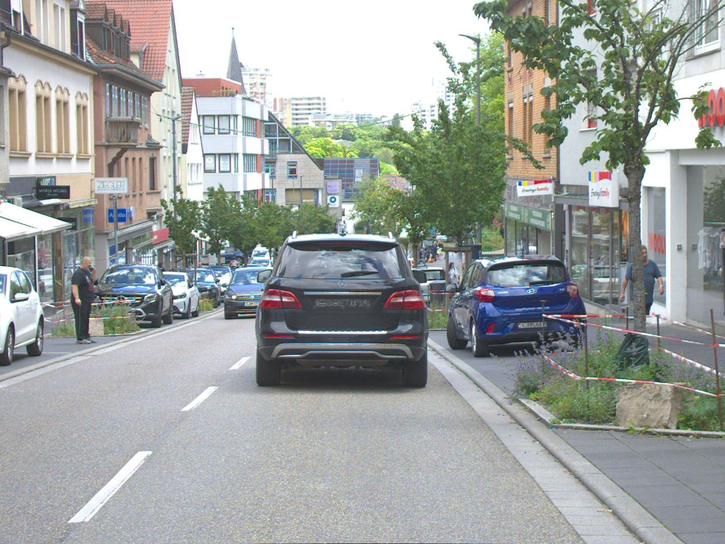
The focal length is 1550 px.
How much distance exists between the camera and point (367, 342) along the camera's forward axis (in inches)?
641

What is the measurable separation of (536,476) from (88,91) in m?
46.0

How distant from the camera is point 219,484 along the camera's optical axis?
10.0 meters

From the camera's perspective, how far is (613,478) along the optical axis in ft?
33.8

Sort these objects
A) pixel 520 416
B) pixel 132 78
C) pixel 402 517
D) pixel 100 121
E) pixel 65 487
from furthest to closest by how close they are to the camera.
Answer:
pixel 132 78 → pixel 100 121 → pixel 520 416 → pixel 65 487 → pixel 402 517

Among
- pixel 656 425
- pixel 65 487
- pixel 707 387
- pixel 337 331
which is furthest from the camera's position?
pixel 337 331

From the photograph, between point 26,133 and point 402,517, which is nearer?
point 402,517

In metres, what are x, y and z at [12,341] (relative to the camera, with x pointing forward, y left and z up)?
(22.49, 5.07, -1.00)

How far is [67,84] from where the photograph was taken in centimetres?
5033

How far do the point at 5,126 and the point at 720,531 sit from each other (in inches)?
1226

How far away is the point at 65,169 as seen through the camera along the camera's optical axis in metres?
49.9

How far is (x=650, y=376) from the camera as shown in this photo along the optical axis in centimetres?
1363

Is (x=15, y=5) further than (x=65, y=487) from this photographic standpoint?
Yes

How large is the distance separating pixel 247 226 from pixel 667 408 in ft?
206

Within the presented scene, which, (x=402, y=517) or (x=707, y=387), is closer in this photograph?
(x=402, y=517)

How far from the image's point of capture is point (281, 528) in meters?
8.52

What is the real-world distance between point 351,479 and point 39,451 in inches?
117

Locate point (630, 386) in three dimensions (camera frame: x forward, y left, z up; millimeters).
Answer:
(13629, -2353, -998)

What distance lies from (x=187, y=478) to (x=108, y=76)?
172ft

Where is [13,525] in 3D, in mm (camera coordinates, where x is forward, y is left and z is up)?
(8671, 1947, -1406)

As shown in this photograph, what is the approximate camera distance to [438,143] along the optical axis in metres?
35.5

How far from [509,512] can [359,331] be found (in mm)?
7297

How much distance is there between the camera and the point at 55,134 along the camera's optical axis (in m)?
48.7
